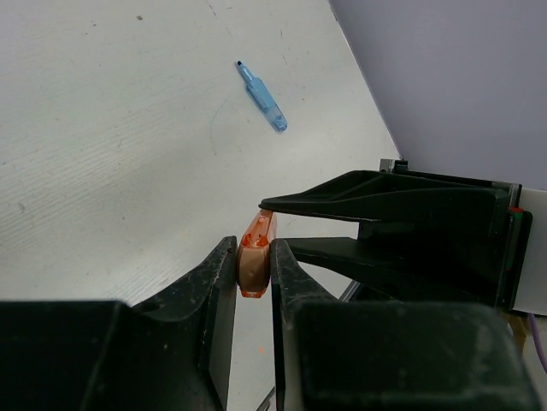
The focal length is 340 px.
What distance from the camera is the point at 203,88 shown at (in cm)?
43.6

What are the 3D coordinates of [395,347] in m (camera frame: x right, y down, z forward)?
(0.012, 0.013, 0.031)

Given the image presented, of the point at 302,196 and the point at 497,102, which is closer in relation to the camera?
the point at 302,196

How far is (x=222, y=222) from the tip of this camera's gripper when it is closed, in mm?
286

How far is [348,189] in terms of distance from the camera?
207 mm

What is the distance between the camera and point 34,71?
32.1cm

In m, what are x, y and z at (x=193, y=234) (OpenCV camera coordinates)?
(-0.088, 0.031, 0.404)

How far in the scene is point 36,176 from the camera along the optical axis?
12.27 inches

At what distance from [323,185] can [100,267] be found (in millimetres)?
246

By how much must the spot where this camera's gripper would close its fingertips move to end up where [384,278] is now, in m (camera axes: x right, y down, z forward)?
(0.069, 0.021, 0.033)

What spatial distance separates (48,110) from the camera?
12.76 inches

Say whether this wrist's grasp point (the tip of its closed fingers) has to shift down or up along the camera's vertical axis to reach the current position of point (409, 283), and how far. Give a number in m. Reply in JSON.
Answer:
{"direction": "down", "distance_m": 0.023}

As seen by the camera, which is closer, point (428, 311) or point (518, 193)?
point (428, 311)

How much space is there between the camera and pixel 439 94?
2.138ft

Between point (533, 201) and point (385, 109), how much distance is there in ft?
2.067

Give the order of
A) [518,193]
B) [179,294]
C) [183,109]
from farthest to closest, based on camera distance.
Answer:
[183,109], [518,193], [179,294]

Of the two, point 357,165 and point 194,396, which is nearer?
point 194,396

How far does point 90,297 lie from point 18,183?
0.409 feet

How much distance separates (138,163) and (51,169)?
8.4cm

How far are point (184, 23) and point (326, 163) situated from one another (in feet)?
0.974

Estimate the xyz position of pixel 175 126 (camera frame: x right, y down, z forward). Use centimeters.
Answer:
(-11.1, -10.0, 40.6)

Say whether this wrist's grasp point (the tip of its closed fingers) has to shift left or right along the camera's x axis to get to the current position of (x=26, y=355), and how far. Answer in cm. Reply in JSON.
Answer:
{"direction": "left", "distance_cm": 1.7}

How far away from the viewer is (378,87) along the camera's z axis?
2.348 feet

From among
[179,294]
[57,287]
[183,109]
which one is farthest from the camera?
[183,109]

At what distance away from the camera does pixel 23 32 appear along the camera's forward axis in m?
0.319

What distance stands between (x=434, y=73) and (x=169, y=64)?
0.502 meters

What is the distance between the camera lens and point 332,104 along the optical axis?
595 millimetres
